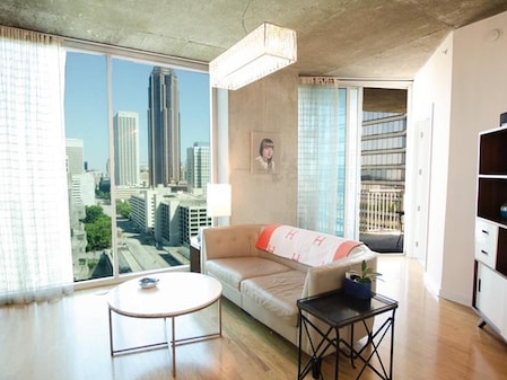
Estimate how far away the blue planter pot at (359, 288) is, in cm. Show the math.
Edge pixels: (342, 287), (372, 292)
True size ≈ 20.3 cm
Size in the image = √((372 − 342)² + (292 − 287)²) = 30 px
Focal length ≈ 320 px
Distance from the camera = focal length × true size ÷ size in the image = 320 × 20.3 ÷ 30 = 216.5 cm
